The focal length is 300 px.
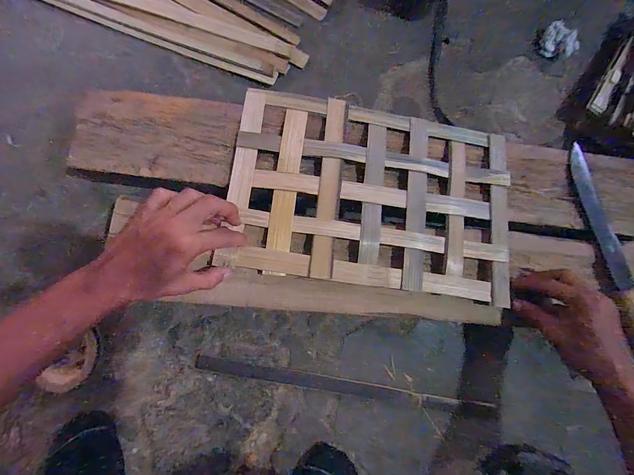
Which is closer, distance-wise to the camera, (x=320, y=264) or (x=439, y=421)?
(x=320, y=264)

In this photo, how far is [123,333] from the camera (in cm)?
39.4

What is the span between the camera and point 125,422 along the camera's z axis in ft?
1.260

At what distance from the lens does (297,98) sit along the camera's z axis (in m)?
0.393

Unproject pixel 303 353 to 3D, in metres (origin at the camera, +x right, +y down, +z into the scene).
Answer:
(-0.018, 0.156, 0.410)

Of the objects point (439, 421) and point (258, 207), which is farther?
point (439, 421)

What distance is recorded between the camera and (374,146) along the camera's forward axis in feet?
1.276

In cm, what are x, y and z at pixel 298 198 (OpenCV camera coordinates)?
(-2.3, -4.8, 37.0)

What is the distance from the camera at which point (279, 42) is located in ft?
1.506

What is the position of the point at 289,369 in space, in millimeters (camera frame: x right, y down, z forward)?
(-37, 177, 407)

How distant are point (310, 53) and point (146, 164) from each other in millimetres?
284

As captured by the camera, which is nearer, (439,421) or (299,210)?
(299,210)

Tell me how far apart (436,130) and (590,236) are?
0.242 meters

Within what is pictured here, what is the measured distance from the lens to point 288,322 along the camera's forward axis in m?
0.412

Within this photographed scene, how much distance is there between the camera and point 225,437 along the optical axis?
0.393 m

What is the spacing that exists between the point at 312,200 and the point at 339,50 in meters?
0.254

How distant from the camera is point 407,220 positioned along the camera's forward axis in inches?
14.76

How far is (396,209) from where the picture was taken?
37.9 centimetres

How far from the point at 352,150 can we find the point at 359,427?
367 mm

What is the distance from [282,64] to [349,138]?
16.8cm

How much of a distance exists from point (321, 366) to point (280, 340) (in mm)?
65
